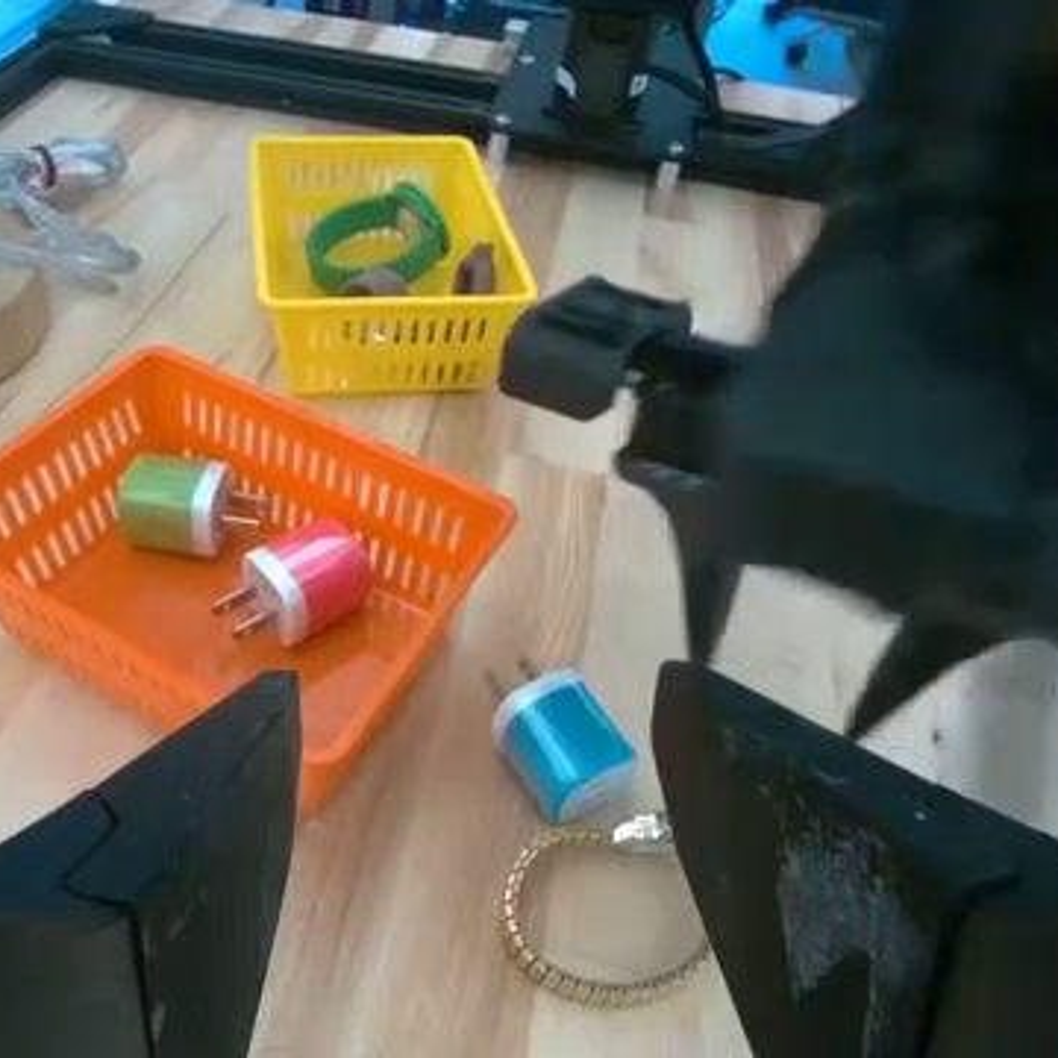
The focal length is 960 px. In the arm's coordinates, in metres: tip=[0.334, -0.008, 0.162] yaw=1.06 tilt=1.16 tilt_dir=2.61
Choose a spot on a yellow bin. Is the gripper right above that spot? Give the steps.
Yellow bin: at (310, 324)
Going straight down, the gripper lands: below the image
Error right in the image ~ -0.042 m
Error up in the image ~ 0.276 m
Image right, in the arm's axes = (cos(yaw), sin(yaw)) = (cos(1.06), sin(1.06)) = (0.489, 0.872)
Image up, in the arm's axes = (-sin(yaw), cos(yaw)) = (-0.872, 0.489)
Move = error right * image right + error up * image up = -0.042 * (0.489, 0.872) + 0.276 * (-0.872, 0.489) = (-0.261, 0.098) m
New position = tip + move = (0.334, -0.008) + (-0.261, 0.098) = (0.073, 0.090) m
Length of the move = sqrt((-0.261)**2 + 0.098**2) = 0.279 m
Lined up (within 0.02 m)? 0.279 >= 0.02, so no
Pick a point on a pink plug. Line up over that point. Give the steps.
Pink plug: at (289, 577)
Going straight down, the gripper lands: below the image
Error right in the image ~ -0.040 m
Error up in the image ~ 0.149 m
Image right, in the arm's axes = (cos(yaw), sin(yaw)) = (cos(1.06), sin(1.06)) = (0.489, 0.872)
Image up, in the arm's axes = (-sin(yaw), cos(yaw)) = (-0.872, 0.489)
Move = error right * image right + error up * image up = -0.040 * (0.489, 0.872) + 0.149 * (-0.872, 0.489) = (-0.149, 0.038) m
New position = tip + move = (0.334, -0.008) + (-0.149, 0.038) = (0.185, 0.030) m
Length of the move = sqrt((-0.149)**2 + 0.038**2) = 0.154 m
Lined up to begin with (within 0.02 m)? 0.154 >= 0.02, so no
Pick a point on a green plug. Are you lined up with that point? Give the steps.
Green plug: at (171, 504)
Going straight down, the gripper lands: below the image
Error right in the image ~ -0.084 m
Error up in the image ~ 0.182 m
Image right, in the arm's axes = (cos(yaw), sin(yaw)) = (cos(1.06), sin(1.06)) = (0.489, 0.872)
Image up, in the arm's axes = (-sin(yaw), cos(yaw)) = (-0.872, 0.489)
Move = error right * image right + error up * image up = -0.084 * (0.489, 0.872) + 0.182 * (-0.872, 0.489) = (-0.200, 0.016) m
New position = tip + move = (0.334, -0.008) + (-0.200, 0.016) = (0.134, 0.008) m
Length of the move = sqrt((-0.200)**2 + 0.016**2) = 0.201 m
Lined up (within 0.02 m)? 0.201 >= 0.02, so no
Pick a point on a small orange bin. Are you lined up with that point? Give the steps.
Small orange bin: at (60, 559)
Going straight down, the gripper lands: below the image
Error right in the image ~ -0.123 m
Error up in the image ~ 0.171 m
Image right, in the arm's axes = (cos(yaw), sin(yaw)) = (cos(1.06), sin(1.06)) = (0.489, 0.872)
Image up, in the arm's axes = (-sin(yaw), cos(yaw)) = (-0.872, 0.489)
Move = error right * image right + error up * image up = -0.123 * (0.489, 0.872) + 0.171 * (-0.872, 0.489) = (-0.209, -0.024) m
New position = tip + move = (0.334, -0.008) + (-0.209, -0.024) = (0.125, -0.032) m
Length of the move = sqrt((-0.209)**2 + (-0.024)**2) = 0.210 m
Lined up (within 0.02 m)? 0.210 >= 0.02, so no
